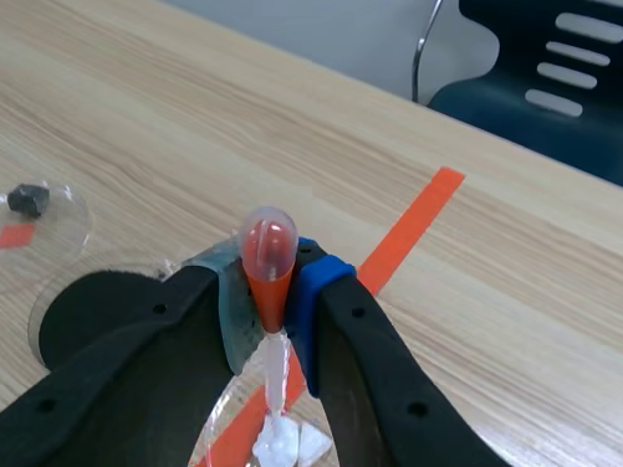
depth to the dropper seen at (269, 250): 9.9 cm
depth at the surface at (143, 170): 36.8 cm
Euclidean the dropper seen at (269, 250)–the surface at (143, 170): 29.8 cm
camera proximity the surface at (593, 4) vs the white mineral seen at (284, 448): The white mineral seen at (284, 448)
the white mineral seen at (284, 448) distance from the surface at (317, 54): 95.8 cm
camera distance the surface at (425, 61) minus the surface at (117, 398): 95.3 cm
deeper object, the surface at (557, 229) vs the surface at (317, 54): The surface at (317, 54)
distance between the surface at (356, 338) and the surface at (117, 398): 3.7 cm
